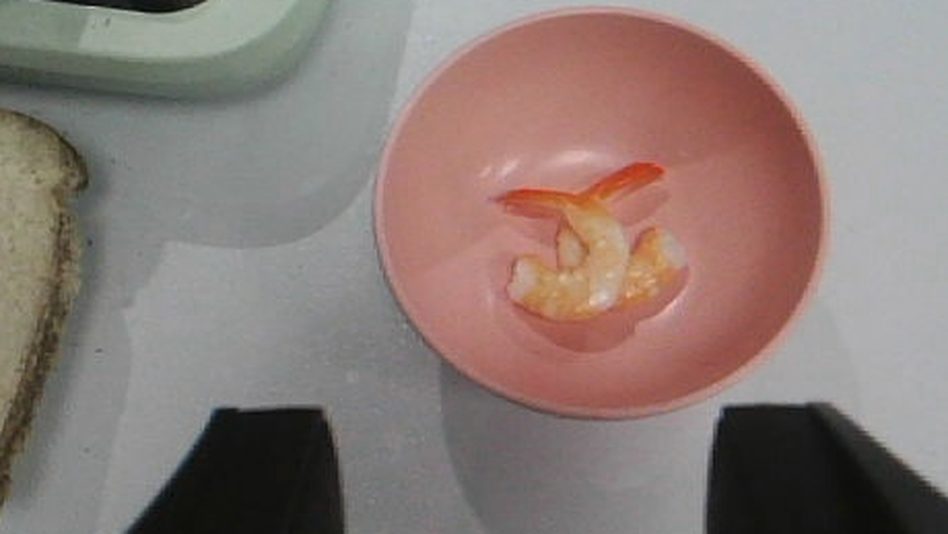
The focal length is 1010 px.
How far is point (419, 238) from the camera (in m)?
0.32
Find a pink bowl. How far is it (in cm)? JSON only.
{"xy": [563, 97], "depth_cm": 35.0}
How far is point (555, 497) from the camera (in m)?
0.32
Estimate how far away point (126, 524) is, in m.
0.33
